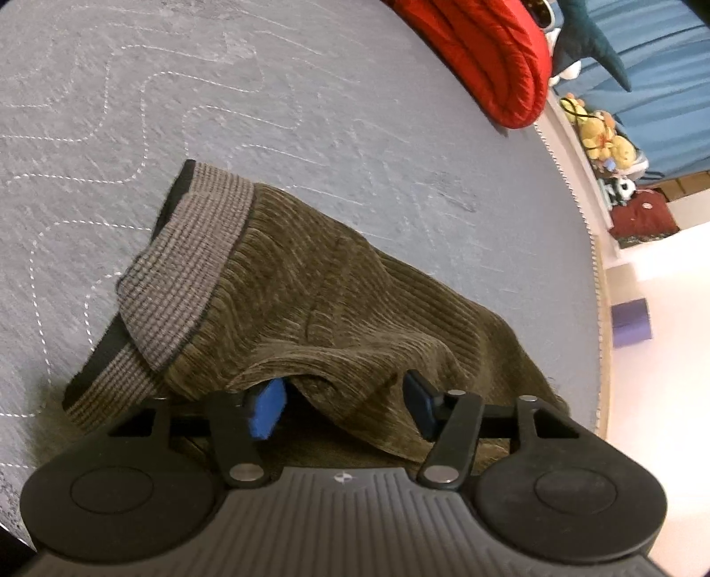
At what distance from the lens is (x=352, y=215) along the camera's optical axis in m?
0.291

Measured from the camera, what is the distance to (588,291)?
0.927 meters

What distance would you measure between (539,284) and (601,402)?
2.113ft

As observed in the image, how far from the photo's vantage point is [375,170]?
327 millimetres

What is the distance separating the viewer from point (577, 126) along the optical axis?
3.555ft

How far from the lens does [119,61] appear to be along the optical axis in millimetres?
166

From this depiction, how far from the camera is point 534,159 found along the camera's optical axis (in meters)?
0.819

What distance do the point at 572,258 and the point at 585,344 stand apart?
10.56 inches

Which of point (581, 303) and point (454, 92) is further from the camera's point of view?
point (581, 303)

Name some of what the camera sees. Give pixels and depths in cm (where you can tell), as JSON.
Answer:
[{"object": "grey quilted mattress", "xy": [266, 111], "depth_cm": 25.3}, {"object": "grey striped ribbed waistband", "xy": [186, 270]}, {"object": "pants", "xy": [337, 310]}]

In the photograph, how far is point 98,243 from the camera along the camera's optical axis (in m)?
0.155

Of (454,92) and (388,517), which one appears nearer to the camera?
(388,517)

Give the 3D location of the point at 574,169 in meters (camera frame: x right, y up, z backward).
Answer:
(0.966, 0.537, -1.070)

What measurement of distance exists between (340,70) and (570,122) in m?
1.397

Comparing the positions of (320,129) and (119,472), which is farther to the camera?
(320,129)

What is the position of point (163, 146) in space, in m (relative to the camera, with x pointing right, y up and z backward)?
(-0.129, 0.106, -0.189)

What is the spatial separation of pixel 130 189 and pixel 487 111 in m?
0.766

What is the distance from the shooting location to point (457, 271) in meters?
0.381
